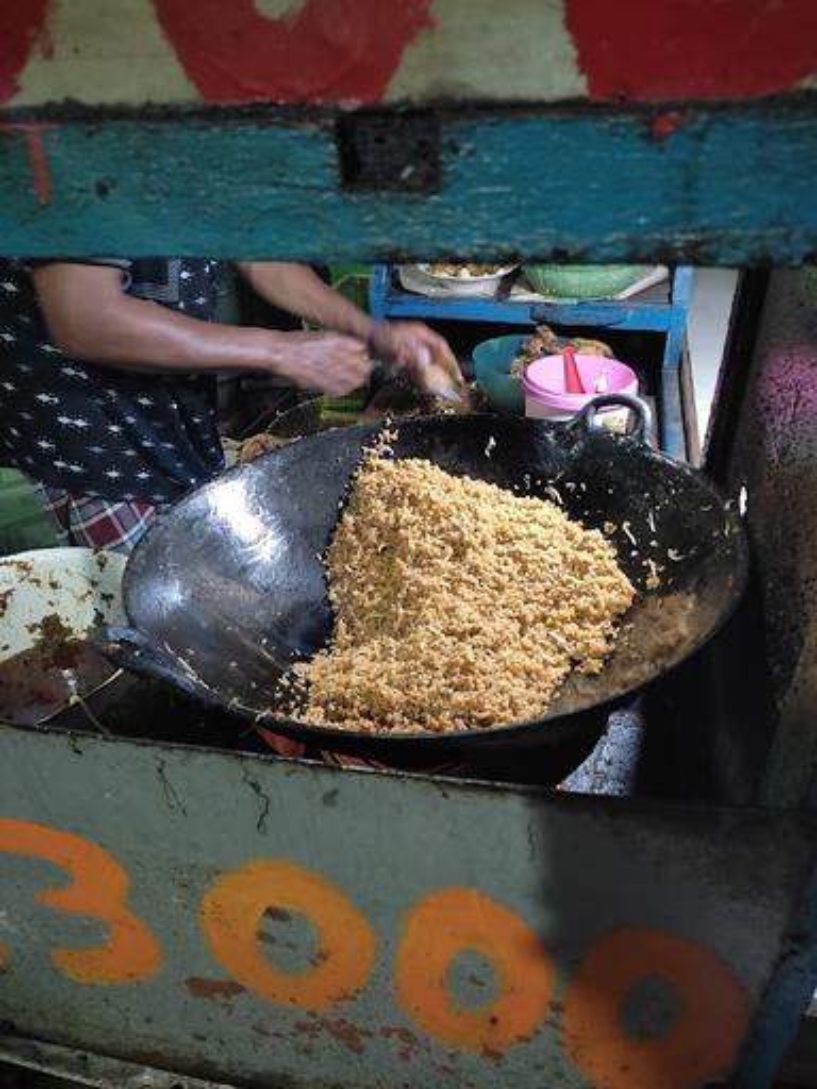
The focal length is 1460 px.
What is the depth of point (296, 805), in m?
1.359
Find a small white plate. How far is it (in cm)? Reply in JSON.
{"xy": [467, 281], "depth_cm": 241.3}
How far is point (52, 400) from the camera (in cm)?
181.5
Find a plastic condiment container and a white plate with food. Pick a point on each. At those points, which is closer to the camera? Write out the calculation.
Plastic condiment container: at (573, 403), depth ~ 204.0 cm
White plate with food: at (467, 277), depth ~ 241.4 cm
Comparison: 204.0 < 241.4
Closer to the camera: plastic condiment container
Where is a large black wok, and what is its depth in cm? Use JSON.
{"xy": [286, 520], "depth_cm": 163.0}
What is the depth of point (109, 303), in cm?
171.9
